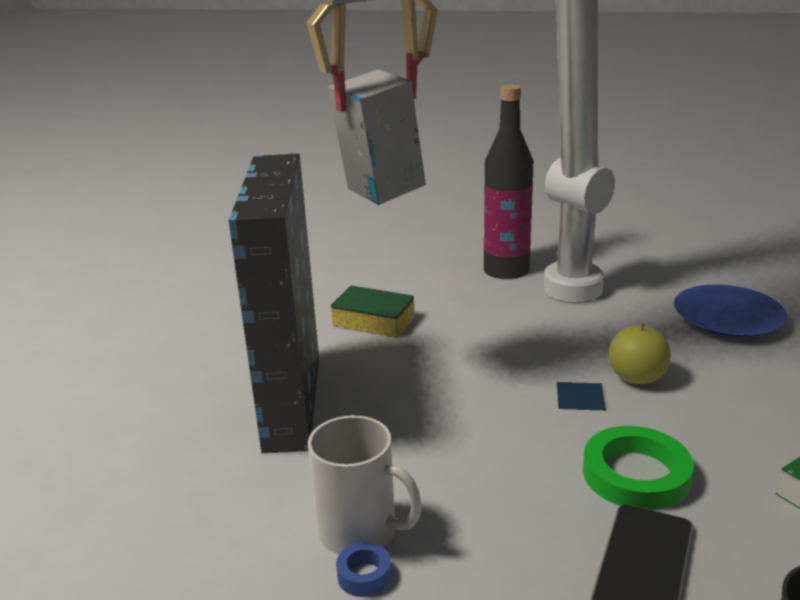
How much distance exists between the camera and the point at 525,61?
278.7 cm

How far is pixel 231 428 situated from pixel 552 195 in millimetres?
572

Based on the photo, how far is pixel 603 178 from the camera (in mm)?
1206

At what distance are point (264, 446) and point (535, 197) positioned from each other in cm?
90.5

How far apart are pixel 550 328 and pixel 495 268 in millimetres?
182

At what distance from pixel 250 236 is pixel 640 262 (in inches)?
30.47

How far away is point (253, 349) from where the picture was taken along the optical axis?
917mm

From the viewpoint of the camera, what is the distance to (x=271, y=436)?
38.24 inches

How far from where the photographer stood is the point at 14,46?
11.094 feet

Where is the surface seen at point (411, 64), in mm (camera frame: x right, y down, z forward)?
(13, -265, 951)

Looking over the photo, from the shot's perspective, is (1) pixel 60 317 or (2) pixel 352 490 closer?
(2) pixel 352 490

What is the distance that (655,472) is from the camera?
92.7cm

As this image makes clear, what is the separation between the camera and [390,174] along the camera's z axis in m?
0.956

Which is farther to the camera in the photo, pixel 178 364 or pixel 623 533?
pixel 178 364

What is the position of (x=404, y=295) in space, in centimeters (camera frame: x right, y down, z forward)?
(0.7, -0.7, 124.6)

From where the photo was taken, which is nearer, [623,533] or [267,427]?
[623,533]

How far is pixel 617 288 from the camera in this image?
1320 mm
